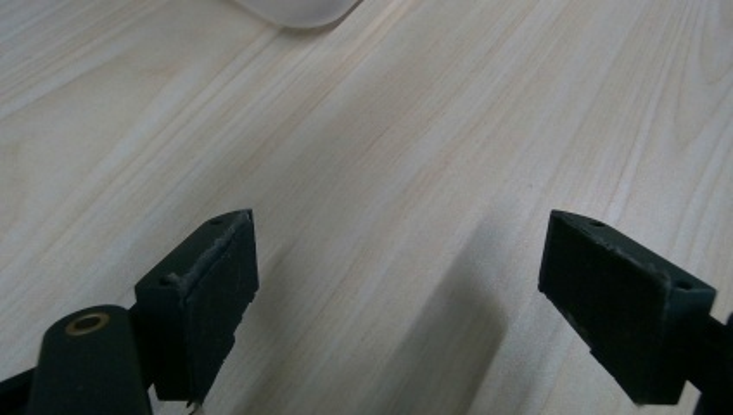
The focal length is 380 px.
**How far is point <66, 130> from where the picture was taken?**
It's roughly 12.4 cm from the lens.

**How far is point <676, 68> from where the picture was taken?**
It's roughly 16.3 cm from the lens.

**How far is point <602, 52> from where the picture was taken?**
It's roughly 16.2 cm from the lens.

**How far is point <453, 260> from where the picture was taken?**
It's roughly 12.1 cm from the lens.

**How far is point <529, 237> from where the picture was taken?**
It's roughly 12.7 cm from the lens.

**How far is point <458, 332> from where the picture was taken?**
It's roughly 11.3 cm from the lens.

